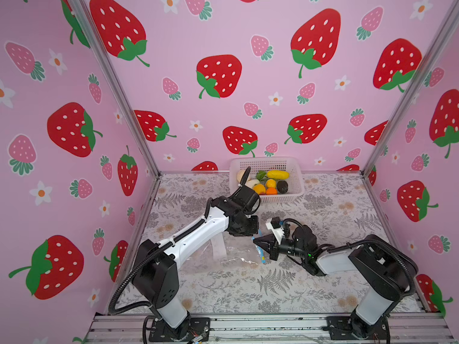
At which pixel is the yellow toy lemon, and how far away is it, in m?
(270, 183), 1.130 m
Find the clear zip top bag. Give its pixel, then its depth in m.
(234, 253), 0.938 m
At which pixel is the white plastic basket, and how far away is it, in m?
(292, 165), 1.150 m
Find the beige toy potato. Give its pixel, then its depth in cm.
(239, 174), 115.8 cm
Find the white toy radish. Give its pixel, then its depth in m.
(251, 183), 1.126 m
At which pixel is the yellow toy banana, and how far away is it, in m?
(275, 174), 1.168 m
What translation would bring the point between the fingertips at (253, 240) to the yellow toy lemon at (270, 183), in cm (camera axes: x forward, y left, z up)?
29.5, -9.5, 22.9
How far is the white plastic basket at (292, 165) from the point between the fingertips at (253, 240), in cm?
50.1
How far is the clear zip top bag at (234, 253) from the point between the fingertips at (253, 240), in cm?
15.2
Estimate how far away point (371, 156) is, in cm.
118.9
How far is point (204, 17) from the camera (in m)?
0.742
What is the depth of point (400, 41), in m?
0.787
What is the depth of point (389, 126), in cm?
103.3
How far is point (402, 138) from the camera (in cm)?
97.2
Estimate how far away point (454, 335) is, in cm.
74.9
